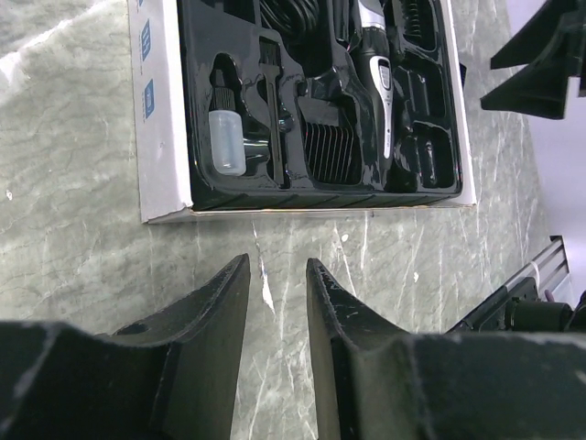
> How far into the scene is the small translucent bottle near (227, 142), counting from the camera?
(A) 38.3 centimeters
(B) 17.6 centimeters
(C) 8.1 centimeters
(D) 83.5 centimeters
(B)
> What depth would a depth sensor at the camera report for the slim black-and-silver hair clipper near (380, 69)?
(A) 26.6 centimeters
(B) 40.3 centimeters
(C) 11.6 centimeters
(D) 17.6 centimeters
(A)
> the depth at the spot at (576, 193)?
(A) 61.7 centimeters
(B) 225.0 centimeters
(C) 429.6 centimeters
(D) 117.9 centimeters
(A)
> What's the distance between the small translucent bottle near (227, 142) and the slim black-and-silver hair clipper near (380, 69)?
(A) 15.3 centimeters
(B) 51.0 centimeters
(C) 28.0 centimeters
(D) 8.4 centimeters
(A)
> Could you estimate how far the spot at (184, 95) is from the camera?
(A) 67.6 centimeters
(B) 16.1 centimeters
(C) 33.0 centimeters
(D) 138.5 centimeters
(B)
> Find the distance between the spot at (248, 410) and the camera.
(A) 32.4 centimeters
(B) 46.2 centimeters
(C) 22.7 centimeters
(C)
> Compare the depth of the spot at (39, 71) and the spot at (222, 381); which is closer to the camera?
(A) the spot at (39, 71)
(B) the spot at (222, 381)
(B)
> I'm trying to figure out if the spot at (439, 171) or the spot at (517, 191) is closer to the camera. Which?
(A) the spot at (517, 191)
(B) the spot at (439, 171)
(B)
